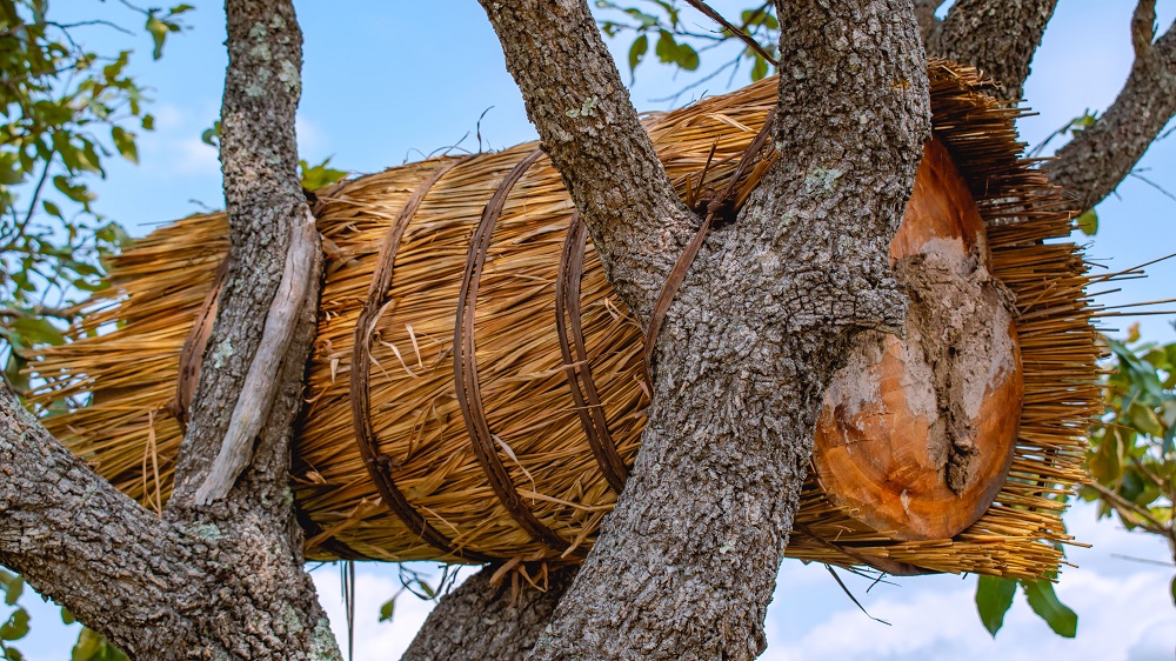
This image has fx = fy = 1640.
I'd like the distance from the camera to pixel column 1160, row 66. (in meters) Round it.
2.02m
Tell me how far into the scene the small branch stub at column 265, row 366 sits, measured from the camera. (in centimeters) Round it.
154cm
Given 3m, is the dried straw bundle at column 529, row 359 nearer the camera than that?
yes
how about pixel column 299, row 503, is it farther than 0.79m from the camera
yes
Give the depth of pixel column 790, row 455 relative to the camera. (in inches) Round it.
50in
